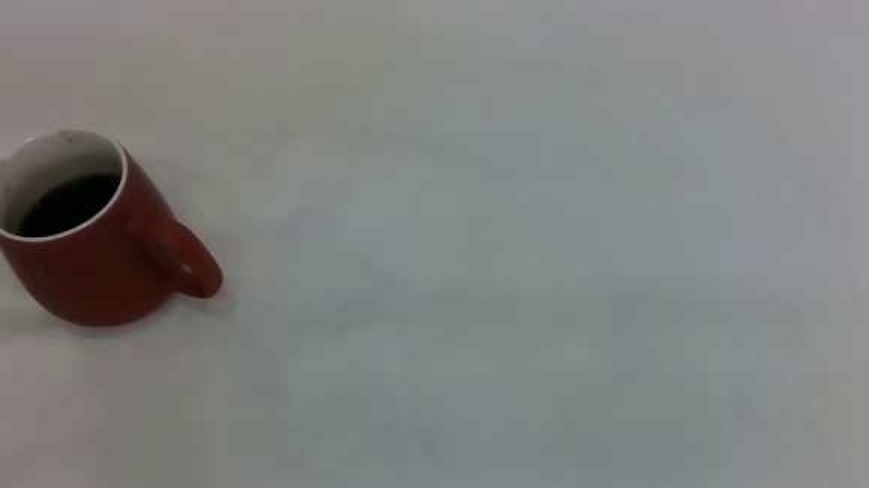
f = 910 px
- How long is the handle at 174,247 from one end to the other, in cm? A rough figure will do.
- Roughly 6cm at its longest.
